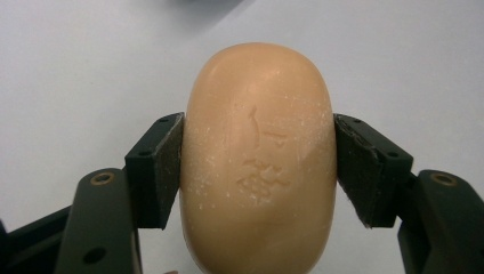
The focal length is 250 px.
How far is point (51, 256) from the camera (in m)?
0.065
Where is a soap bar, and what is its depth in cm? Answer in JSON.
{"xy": [257, 184], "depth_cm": 7.6}
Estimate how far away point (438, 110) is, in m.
0.203
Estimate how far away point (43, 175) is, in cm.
18.1
